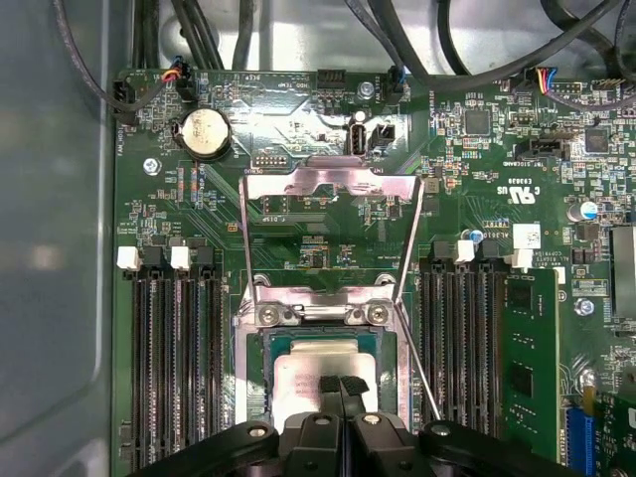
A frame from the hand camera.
In camera coordinates, the surface at column 499, row 92 has a depth of 0.183 m.
Looking through the camera, the surface at column 613, row 29 is about 0.185 m away.
The surface at column 306, row 125 and the surface at column 45, row 418 are 0.147 m apart.
The image puts the surface at column 579, row 329 at a depth of 0.180 m.
In camera coordinates, the surface at column 465, row 110 has a depth of 0.181 m.
